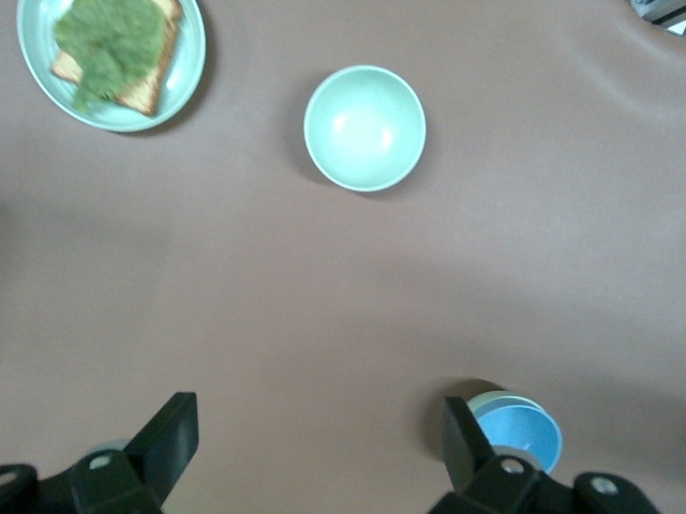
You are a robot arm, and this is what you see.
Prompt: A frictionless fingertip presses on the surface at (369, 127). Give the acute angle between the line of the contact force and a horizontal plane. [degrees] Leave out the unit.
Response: 86

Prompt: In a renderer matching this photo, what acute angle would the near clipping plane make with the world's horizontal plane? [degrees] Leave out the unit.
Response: 10

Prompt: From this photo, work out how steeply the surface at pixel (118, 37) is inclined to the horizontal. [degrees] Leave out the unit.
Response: 10

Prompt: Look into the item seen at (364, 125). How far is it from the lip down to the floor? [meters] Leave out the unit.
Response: 0.043

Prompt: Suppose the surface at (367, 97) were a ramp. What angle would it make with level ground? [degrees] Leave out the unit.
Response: 40

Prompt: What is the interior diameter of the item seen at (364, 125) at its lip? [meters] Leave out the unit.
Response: 0.127

